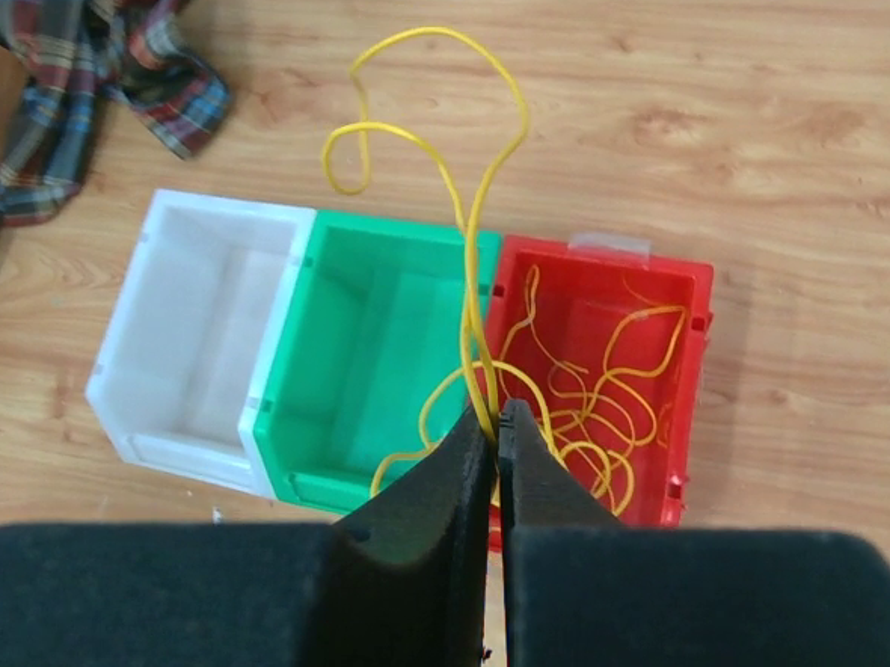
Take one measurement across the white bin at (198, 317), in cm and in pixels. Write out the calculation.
Actual span ≈ 18.2 cm
Edges: (175, 473), (216, 198)
Apparent span = √((216 − 175)² + (473 − 198)²) = 278 px
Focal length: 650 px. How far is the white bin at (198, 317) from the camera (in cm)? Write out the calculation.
Distance = focal length × actual span ÷ apparent span = 650 × 18.2 ÷ 278 = 42.6 cm
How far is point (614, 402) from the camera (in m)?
0.412
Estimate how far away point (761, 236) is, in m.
0.430
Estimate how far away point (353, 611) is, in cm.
3.9
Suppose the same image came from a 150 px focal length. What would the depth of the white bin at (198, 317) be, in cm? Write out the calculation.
Distance = focal length × actual span ÷ apparent span = 150 × 18.2 ÷ 278 = 9.8 cm
